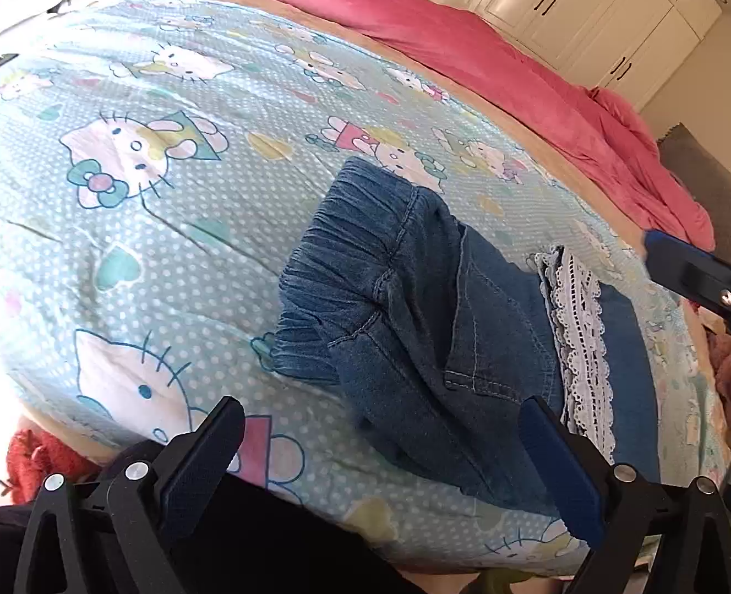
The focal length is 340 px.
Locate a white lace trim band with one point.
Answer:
(581, 343)

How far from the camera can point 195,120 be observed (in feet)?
0.666

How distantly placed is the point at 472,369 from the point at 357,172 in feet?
0.323

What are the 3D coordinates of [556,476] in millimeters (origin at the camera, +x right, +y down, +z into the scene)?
(52, 49, 73)

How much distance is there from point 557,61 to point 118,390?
3.017 metres

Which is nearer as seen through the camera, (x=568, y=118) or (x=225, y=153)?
(x=225, y=153)

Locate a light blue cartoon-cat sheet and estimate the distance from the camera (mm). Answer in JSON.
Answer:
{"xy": [160, 178], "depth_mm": 163}

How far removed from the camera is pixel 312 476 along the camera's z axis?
5.10 inches

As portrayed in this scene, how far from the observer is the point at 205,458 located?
3.06 inches

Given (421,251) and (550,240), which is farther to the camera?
(550,240)

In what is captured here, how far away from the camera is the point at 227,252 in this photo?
0.521ft

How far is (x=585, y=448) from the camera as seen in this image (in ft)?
0.229

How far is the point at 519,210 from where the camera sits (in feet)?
1.128

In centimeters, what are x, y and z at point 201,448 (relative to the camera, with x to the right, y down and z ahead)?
(-4.4, 4.0, 7.7)

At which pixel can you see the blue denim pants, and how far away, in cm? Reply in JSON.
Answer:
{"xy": [435, 338], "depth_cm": 13.0}

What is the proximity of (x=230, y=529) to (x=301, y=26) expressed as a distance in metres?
0.657

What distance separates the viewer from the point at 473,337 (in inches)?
5.51

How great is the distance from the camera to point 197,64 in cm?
25.5

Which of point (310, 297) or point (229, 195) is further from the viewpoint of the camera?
point (229, 195)

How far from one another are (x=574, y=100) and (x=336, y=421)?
50.00 inches
